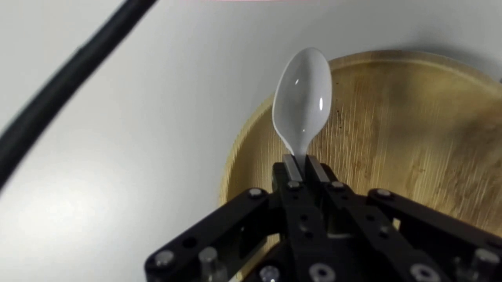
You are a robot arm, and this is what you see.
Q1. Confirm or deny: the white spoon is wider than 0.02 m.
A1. yes

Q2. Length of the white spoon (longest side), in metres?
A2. 0.061

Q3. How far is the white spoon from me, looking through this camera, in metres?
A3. 0.169

